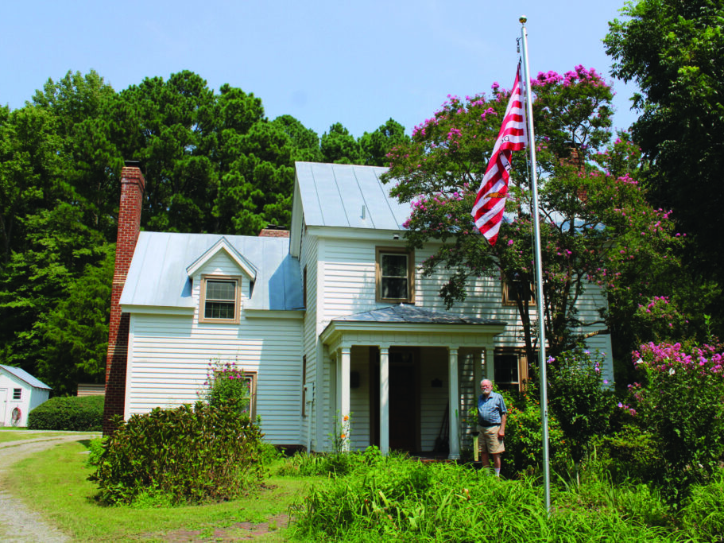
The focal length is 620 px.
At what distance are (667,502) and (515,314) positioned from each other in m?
9.96

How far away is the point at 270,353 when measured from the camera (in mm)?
18488

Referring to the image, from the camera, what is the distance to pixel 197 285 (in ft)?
60.7

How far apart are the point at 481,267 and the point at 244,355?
7695mm

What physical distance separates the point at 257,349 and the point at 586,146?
10.6m

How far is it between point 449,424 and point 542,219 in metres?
5.48

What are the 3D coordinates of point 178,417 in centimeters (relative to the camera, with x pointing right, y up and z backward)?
(-282, -224, -960)

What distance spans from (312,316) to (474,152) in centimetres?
623

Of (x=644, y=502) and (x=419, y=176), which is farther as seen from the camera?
(x=419, y=176)

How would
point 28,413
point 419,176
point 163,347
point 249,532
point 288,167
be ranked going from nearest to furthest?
1. point 249,532
2. point 419,176
3. point 163,347
4. point 28,413
5. point 288,167

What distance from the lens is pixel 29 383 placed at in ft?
116

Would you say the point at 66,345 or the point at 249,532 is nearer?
the point at 249,532

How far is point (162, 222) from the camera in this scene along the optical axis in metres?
37.8

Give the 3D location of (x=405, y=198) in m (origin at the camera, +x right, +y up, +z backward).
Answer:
(1.06, 1.77, -15.11)

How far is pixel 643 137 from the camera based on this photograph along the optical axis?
618 inches

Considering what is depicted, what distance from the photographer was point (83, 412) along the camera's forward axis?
3133 centimetres

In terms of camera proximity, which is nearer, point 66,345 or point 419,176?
point 419,176

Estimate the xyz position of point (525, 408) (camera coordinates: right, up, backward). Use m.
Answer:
(3.14, -2.62, -11.90)

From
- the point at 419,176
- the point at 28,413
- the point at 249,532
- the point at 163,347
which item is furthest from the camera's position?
the point at 28,413

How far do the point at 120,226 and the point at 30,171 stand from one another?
83.8ft

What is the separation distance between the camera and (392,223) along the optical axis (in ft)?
55.9

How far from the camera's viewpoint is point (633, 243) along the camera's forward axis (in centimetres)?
1490

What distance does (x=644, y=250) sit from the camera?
14747mm
